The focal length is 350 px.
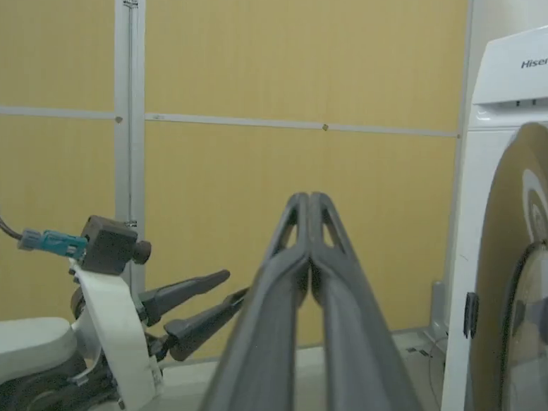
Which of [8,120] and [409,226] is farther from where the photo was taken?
[409,226]

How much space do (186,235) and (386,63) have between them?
0.774 meters

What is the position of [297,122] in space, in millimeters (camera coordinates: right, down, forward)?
(66, -237, 974)

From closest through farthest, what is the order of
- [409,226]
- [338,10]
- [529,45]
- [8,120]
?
[529,45]
[8,120]
[338,10]
[409,226]

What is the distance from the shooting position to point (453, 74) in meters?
1.070

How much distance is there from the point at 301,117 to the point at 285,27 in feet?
0.818

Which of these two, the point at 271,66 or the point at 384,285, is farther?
the point at 384,285

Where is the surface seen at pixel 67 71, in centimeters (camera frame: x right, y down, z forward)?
(-47.3, -30.7, 80.5)

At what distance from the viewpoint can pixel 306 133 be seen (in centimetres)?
98.7

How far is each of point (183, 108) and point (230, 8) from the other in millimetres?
291

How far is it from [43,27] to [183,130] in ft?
1.219

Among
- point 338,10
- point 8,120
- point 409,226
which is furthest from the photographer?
point 409,226

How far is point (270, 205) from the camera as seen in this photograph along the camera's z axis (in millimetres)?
998

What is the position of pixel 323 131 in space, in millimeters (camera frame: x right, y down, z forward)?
(145, -217, 997)

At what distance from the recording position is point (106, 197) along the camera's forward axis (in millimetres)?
873

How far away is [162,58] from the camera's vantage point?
86.9 cm

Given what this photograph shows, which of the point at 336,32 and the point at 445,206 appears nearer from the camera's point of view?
the point at 336,32

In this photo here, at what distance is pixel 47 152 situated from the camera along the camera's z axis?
82.6 centimetres

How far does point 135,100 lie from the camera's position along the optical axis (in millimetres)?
854

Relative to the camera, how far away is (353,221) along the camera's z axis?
1.073 meters

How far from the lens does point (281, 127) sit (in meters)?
0.965

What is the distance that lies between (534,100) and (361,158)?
641 mm

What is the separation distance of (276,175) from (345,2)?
0.543 m
